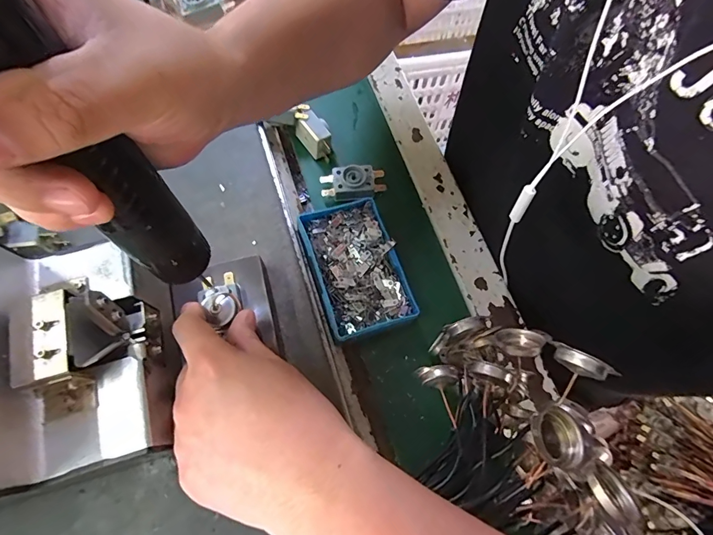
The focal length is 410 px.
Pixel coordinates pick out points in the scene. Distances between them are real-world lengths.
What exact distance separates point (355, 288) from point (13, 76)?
0.870 feet

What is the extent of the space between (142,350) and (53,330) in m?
0.043

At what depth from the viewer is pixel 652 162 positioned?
0.208 metres

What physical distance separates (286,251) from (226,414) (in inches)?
6.41

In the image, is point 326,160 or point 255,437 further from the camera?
point 326,160

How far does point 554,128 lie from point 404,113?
0.189 metres

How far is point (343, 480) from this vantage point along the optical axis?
0.573 ft

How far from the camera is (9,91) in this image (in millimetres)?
101

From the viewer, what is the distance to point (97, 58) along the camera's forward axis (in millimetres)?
118

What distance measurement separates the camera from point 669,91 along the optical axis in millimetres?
193

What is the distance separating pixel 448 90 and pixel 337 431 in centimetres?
66.8

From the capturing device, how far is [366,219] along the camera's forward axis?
36.0cm

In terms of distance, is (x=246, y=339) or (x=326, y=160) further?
(x=326, y=160)

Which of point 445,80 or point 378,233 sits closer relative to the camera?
point 378,233

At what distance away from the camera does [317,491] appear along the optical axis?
17.4cm

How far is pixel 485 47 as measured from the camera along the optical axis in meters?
0.310

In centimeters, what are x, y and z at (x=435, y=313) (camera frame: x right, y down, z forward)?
(6.8, 4.0, 35.3)

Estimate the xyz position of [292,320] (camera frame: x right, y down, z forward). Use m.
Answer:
(-0.049, 0.040, 0.313)

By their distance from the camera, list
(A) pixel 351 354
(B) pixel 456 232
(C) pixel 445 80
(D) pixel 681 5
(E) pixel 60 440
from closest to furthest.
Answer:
(D) pixel 681 5
(E) pixel 60 440
(A) pixel 351 354
(B) pixel 456 232
(C) pixel 445 80

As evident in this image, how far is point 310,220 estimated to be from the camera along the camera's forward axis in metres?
0.359

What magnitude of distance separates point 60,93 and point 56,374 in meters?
0.149

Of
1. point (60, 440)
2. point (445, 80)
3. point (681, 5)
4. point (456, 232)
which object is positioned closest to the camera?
point (681, 5)

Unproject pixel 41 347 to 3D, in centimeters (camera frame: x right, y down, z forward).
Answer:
(-15.4, 3.9, 20.0)
